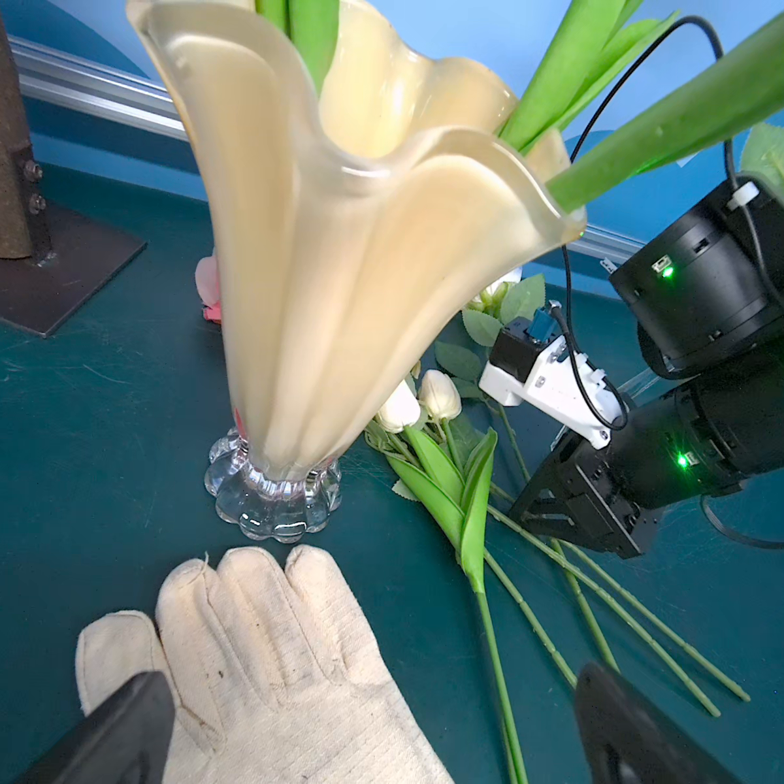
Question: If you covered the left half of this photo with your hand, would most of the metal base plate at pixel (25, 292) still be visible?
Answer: no

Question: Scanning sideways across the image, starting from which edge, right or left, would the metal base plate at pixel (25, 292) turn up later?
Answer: right

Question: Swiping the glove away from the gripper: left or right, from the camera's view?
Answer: left

